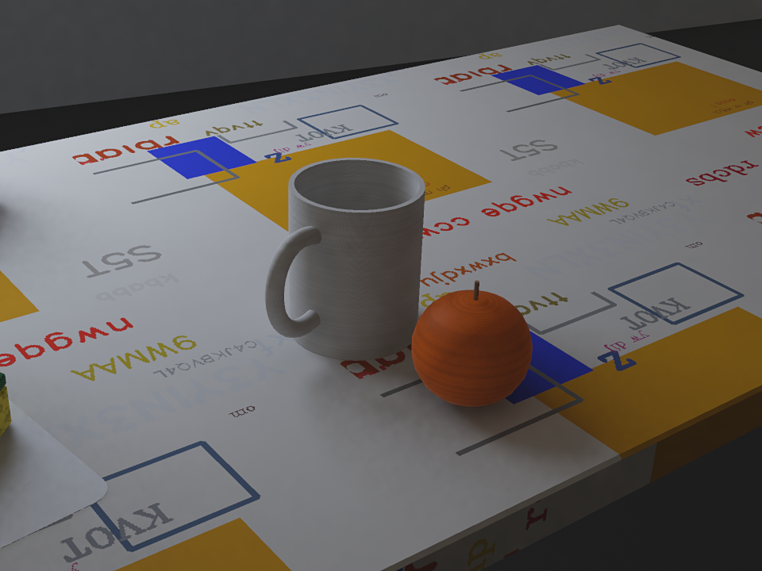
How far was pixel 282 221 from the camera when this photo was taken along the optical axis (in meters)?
0.807

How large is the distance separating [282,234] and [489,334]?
24.3cm

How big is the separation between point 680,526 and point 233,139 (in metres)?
1.112

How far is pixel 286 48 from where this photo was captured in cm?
348.2

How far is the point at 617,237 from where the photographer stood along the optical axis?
31.61 inches

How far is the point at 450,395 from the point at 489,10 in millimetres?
3292

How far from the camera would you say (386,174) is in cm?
67.3

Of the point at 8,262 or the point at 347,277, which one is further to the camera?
the point at 8,262

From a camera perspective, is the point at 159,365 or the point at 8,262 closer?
the point at 159,365

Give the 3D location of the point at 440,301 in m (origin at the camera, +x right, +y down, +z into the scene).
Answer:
(0.031, 0.008, 0.606)

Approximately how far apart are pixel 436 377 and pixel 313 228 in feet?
0.335

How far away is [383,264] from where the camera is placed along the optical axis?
24.77 inches

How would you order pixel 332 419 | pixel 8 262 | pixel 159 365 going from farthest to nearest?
1. pixel 8 262
2. pixel 159 365
3. pixel 332 419

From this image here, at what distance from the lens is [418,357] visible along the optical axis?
60.1 centimetres

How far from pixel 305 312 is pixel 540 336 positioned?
0.450 ft

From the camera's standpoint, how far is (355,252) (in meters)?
0.622

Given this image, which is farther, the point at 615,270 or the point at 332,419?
the point at 615,270

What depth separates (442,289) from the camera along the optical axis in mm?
729

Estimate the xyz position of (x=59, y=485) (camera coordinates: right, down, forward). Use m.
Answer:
(-0.148, 0.092, 0.549)

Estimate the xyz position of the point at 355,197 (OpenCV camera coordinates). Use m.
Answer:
(-0.015, -0.050, 0.685)

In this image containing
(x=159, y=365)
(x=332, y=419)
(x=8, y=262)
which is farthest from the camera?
(x=8, y=262)

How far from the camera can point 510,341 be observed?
1.934ft

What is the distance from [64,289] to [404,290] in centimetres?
21.3
